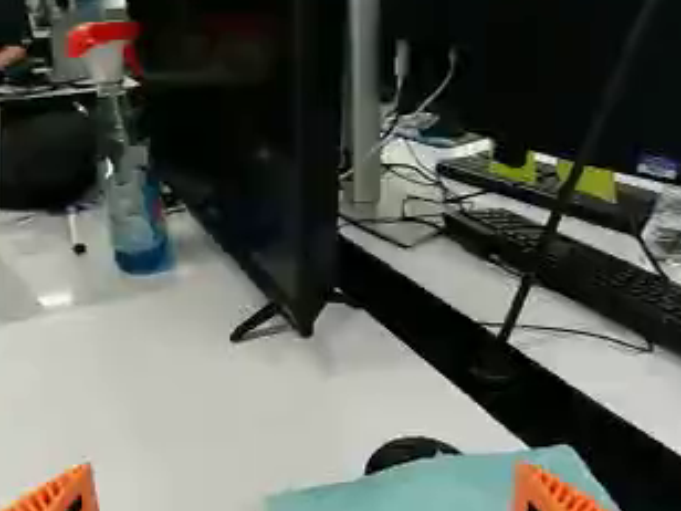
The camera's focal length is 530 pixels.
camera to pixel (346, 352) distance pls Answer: Roughly 20.7 inches.
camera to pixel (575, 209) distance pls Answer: Roughly 33.6 inches.
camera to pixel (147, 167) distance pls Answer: Roughly 25.3 inches.
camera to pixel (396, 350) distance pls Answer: Roughly 21.0 inches.
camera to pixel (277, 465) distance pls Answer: Roughly 15.1 inches.
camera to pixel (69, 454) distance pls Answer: Roughly 15.0 inches.
